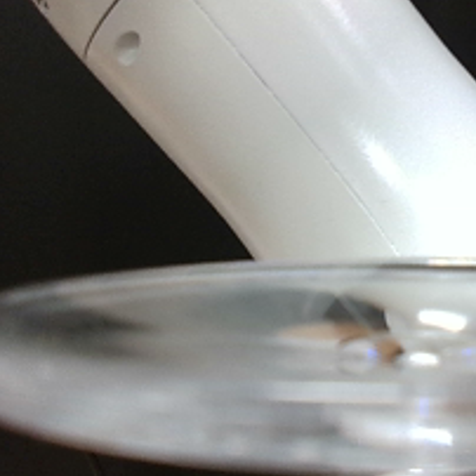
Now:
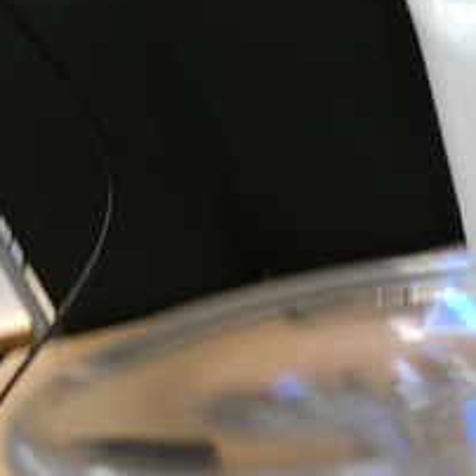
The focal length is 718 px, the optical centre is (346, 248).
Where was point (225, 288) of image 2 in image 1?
out of view
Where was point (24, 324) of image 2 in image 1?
out of view
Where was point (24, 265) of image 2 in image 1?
out of view
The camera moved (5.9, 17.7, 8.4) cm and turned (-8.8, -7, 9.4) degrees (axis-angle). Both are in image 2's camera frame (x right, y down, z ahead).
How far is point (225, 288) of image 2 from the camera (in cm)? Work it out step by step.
Same point in image 1: out of view, so can't triangulate
Depth ≈ 64.6 cm
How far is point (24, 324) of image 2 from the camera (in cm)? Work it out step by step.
Same point in image 1: out of view, so can't triangulate
Depth ≈ 70.5 cm
